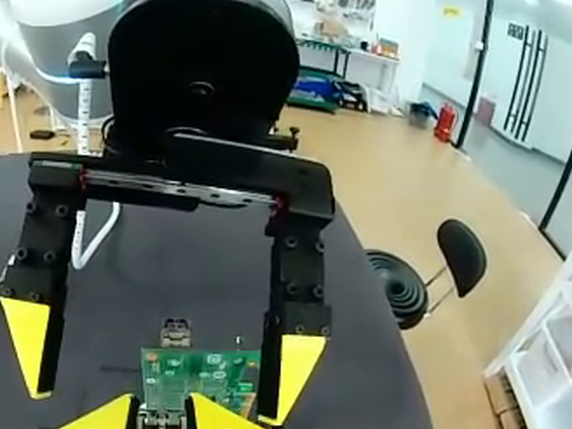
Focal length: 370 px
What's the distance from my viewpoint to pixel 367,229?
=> 206.8 cm
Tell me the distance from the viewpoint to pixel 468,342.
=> 149.0 cm
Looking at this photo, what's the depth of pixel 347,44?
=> 406.7 cm
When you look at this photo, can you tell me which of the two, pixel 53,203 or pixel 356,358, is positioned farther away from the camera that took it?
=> Pixel 356,358
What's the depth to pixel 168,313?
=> 36.8 cm
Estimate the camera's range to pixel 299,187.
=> 15.8 cm
